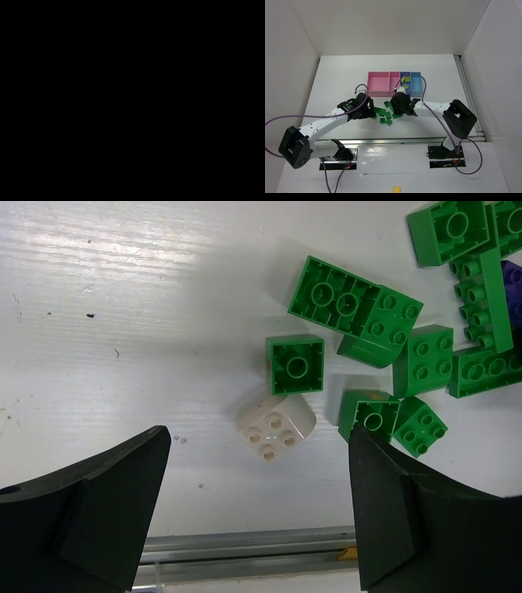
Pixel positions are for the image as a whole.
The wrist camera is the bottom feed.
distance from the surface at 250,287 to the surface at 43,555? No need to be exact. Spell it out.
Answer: Sixteen centimetres.
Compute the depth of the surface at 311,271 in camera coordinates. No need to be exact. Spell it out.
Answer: Seventeen centimetres.
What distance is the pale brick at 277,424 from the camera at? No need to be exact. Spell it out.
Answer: Twenty centimetres.
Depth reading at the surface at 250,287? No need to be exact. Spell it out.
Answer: Nineteen centimetres.
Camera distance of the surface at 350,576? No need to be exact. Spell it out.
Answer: Twenty-eight centimetres.
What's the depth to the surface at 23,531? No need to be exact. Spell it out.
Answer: Six centimetres.
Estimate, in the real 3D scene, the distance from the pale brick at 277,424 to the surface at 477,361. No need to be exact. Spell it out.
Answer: Fifteen centimetres.
